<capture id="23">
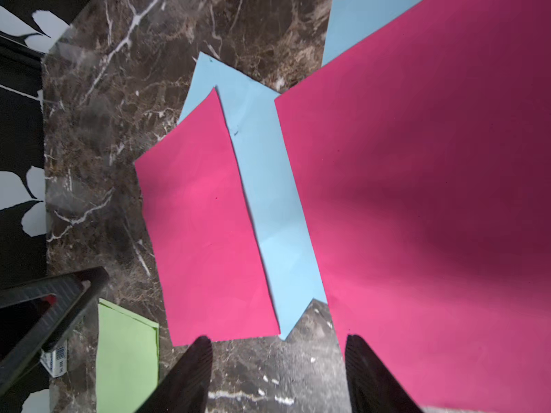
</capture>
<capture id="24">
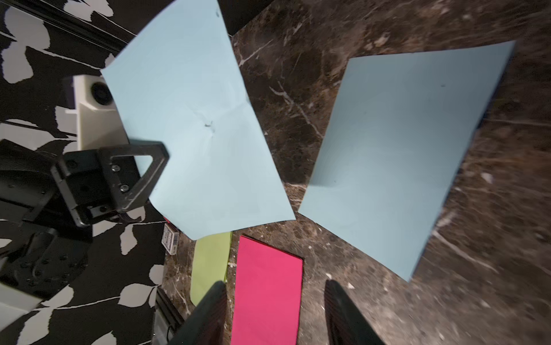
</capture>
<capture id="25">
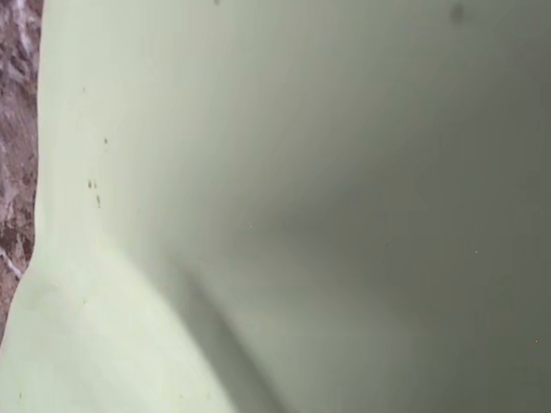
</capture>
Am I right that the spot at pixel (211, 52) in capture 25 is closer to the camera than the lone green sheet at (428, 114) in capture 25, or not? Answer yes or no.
No
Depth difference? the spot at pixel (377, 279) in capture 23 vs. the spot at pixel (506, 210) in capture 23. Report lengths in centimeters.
Depth-wise, the spot at pixel (377, 279) in capture 23 exceeds the spot at pixel (506, 210) in capture 23 by 3.0 centimeters.
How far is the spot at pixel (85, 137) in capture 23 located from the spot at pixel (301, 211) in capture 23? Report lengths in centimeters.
The Euclidean distance from the spot at pixel (85, 137) in capture 23 to the spot at pixel (301, 211) in capture 23 measures 39.2 centimeters.
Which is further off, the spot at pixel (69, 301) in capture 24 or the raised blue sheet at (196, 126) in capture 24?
As for the spot at pixel (69, 301) in capture 24 and the raised blue sheet at (196, 126) in capture 24, the farther away is the spot at pixel (69, 301) in capture 24.
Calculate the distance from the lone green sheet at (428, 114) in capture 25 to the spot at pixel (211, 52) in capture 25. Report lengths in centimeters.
In the real scene, the lone green sheet at (428, 114) in capture 25 and the spot at pixel (211, 52) in capture 25 are separated by 4.1 centimeters, point to point.
